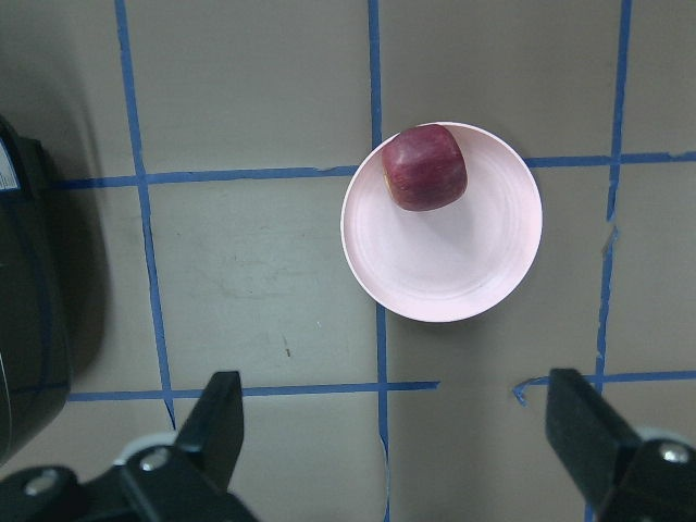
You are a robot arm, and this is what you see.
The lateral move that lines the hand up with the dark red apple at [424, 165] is 0.040 meters right.
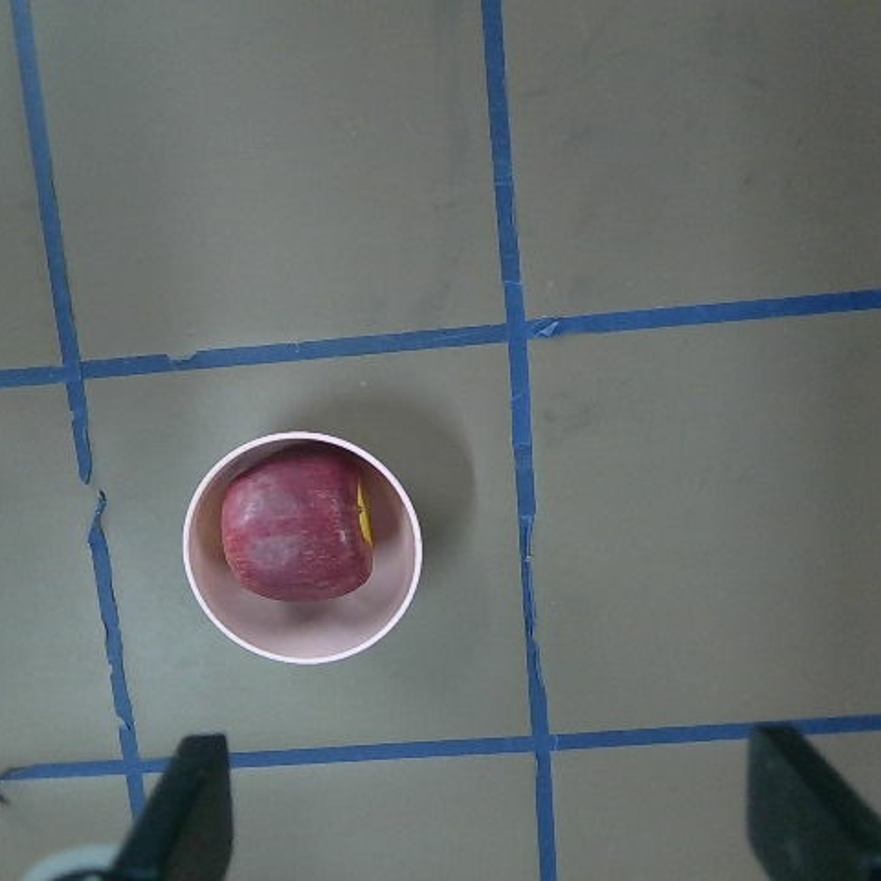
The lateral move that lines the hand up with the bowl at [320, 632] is 0.067 meters left.
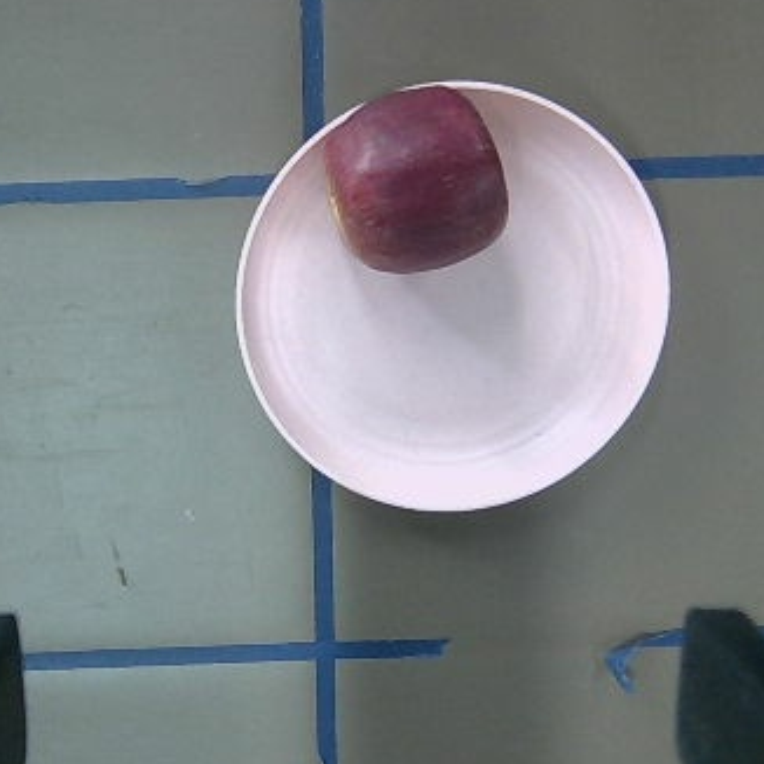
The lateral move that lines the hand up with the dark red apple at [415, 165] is 0.040 meters right.
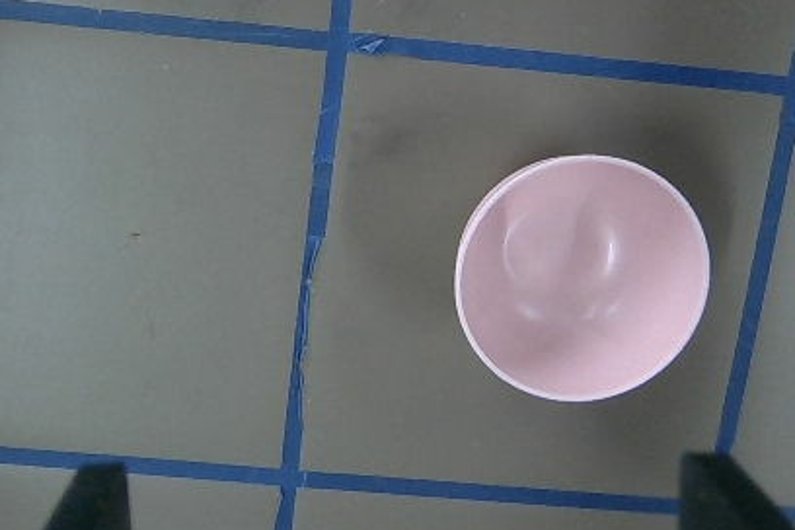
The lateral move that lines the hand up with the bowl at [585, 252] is 0.118 meters right.
